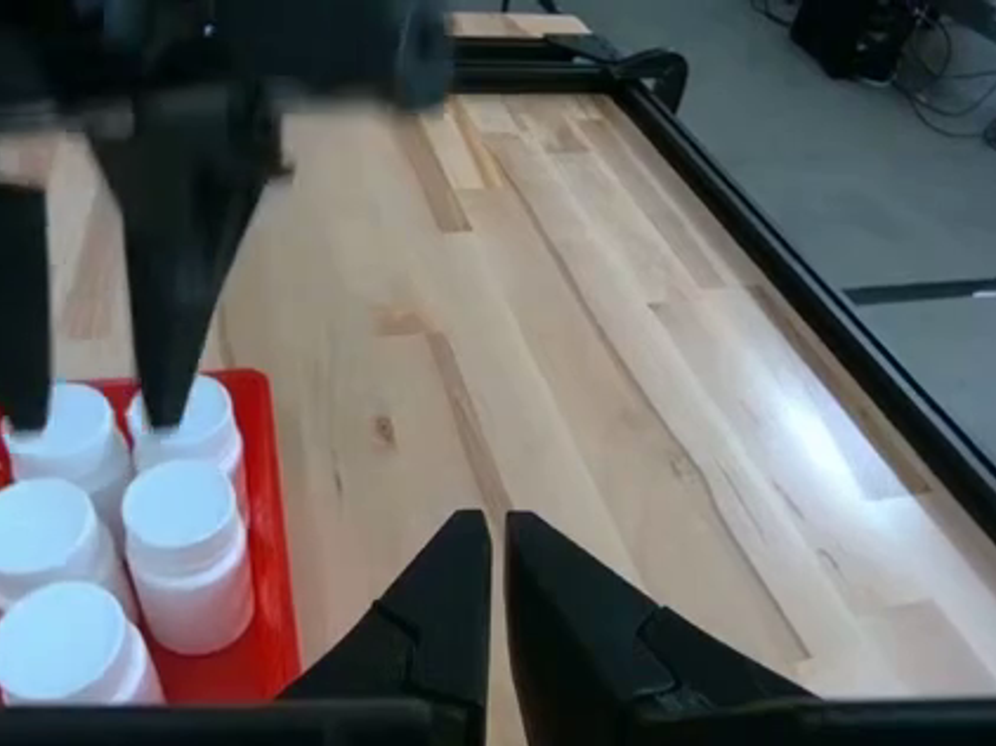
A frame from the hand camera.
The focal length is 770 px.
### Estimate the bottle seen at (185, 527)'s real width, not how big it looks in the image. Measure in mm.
38

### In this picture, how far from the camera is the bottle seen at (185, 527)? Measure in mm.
242

